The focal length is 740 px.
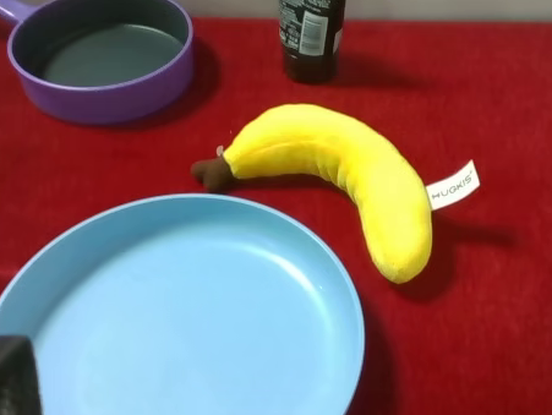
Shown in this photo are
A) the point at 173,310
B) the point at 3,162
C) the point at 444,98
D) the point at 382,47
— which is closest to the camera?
the point at 173,310

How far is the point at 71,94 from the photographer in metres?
0.555

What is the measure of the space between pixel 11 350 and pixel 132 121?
47.7 cm

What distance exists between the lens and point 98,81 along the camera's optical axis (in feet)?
2.023

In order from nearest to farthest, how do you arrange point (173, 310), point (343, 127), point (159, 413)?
point (159, 413)
point (173, 310)
point (343, 127)

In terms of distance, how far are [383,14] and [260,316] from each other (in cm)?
35.4

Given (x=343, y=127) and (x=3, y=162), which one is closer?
(x=343, y=127)

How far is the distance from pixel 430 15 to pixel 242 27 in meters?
0.173

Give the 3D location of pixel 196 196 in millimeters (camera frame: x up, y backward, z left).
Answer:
(7, -481, 51)

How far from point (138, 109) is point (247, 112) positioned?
0.275ft

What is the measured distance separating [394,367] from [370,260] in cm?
8.0

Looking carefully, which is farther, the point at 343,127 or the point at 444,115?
the point at 444,115

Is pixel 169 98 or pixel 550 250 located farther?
pixel 169 98

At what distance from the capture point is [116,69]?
62.8cm

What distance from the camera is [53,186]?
536mm

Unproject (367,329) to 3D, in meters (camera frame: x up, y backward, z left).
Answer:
(-0.074, -0.450, -0.056)

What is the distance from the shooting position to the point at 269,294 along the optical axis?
46.3 cm

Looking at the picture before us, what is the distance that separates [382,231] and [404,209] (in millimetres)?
19

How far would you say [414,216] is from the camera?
0.458m

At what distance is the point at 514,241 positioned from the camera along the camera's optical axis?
1.625 ft

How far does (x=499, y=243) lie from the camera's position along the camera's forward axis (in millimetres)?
495

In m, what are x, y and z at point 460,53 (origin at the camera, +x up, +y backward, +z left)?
(0.134, -0.640, -0.160)

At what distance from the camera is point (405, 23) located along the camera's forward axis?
67.2 cm
